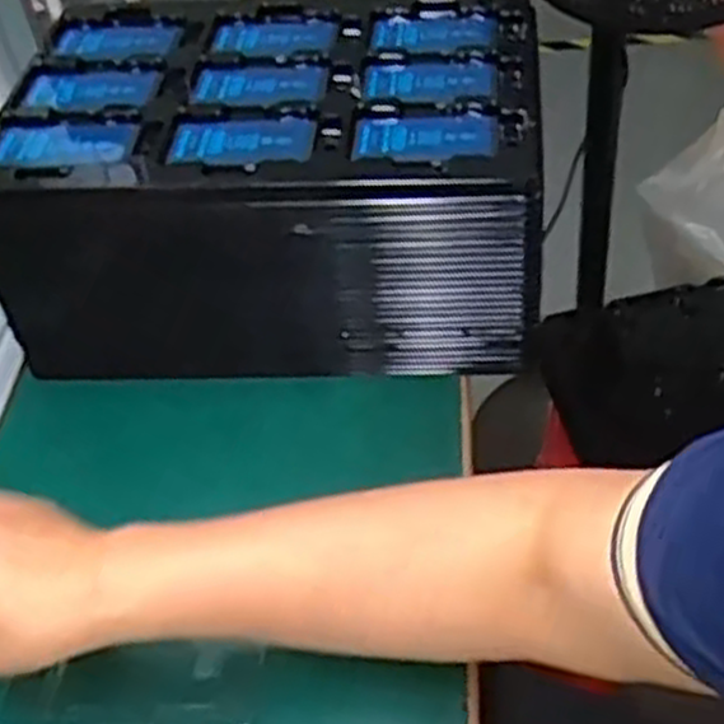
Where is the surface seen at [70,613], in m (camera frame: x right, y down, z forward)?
(-0.126, 0.110, 0.450)

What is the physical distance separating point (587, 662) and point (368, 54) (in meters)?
0.41

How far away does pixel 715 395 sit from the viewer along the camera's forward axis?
2.890 ft

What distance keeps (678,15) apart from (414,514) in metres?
0.63

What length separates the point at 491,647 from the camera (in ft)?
1.50

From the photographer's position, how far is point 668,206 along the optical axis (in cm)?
107.5

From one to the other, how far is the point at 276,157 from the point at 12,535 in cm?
25.8

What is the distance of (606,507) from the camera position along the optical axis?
0.44m

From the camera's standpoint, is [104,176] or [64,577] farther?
[104,176]

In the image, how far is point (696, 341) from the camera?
0.92m

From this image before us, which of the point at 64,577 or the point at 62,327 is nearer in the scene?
the point at 64,577

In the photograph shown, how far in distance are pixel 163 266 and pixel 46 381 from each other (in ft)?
0.42

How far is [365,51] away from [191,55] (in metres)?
0.12

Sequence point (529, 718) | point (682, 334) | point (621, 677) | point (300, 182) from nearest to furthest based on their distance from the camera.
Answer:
point (621, 677) < point (529, 718) < point (300, 182) < point (682, 334)

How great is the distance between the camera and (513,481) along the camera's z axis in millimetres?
463

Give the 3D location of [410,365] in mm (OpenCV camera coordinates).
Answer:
(32, 3, 648)

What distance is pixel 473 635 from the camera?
0.45 metres

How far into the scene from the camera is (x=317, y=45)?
26.51 inches

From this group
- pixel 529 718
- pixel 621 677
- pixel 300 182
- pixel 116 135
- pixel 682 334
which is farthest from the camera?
pixel 682 334

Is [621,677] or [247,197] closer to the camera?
[621,677]

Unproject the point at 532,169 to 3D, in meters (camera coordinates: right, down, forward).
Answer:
(0.095, -0.107, 0.558)

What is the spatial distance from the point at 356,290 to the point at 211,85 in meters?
0.17

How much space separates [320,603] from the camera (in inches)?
17.88
